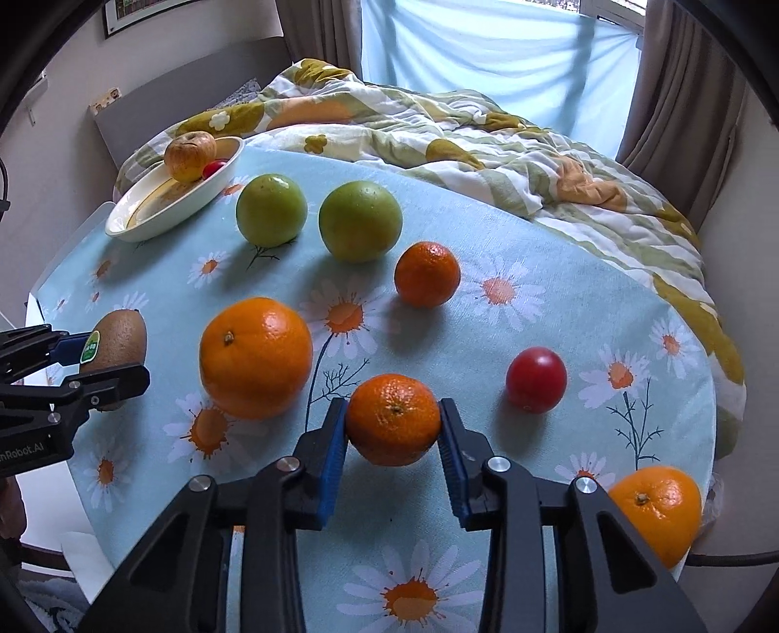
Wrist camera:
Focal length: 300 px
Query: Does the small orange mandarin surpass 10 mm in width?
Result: yes
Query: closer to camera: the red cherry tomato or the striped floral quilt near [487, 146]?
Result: the red cherry tomato
